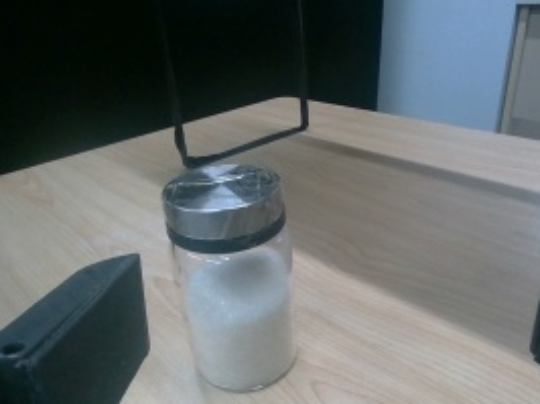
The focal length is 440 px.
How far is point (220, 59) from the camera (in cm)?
98.4
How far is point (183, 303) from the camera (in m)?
0.24
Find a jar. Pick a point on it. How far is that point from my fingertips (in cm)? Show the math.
Where the fingertips would meet: at (334, 269), depth ~ 11.2 cm
Jar: at (224, 208), depth ~ 20.0 cm
Forward = object depth - fingertip depth = 20.0 - 11.2 = 8.8 cm
Right of the fingertips ~ -4.3 cm
Down from the fingertips ~ -2.2 cm
Straight-line distance = sqrt(forward**2 + right**2 + down**2) = sqrt(8.8**2 + (-4.3)**2 + (-2.2)**2) = 10.0 cm
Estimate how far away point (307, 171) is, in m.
0.55
